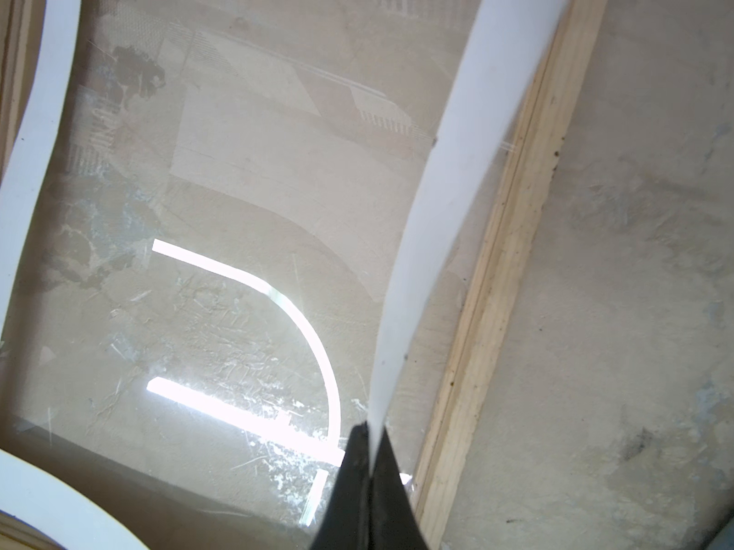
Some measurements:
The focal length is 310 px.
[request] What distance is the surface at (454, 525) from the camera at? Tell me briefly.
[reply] 18.8 centimetres or so.
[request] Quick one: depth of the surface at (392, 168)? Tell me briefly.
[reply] 17.6 centimetres from the camera.
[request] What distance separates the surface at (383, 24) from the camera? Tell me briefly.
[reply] Roughly 17.0 centimetres from the viewpoint.
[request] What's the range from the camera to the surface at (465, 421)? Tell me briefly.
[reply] Approximately 16.8 centimetres.
